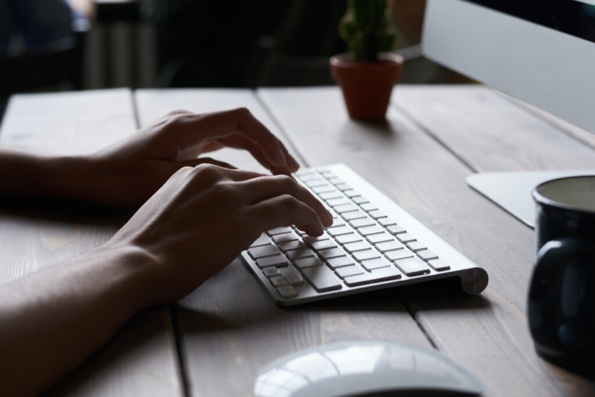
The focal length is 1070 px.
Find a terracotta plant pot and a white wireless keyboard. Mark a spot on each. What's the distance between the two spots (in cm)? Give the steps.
Terracotta plant pot: pixel (366, 83), depth ≈ 107.8 cm
White wireless keyboard: pixel (354, 246), depth ≈ 68.8 cm
Difference across the image ≈ 15.1 cm
Depth difference = 107.8 - 68.8 = 39.0 cm
Distance = √(difference across the image² + depth difference²) = √(15.1² + 39.0²) = 41.8 cm
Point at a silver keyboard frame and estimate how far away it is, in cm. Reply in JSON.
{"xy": [412, 226], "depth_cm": 72.1}
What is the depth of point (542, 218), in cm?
58.2
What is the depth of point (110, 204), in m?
0.807
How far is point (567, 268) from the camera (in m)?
0.558
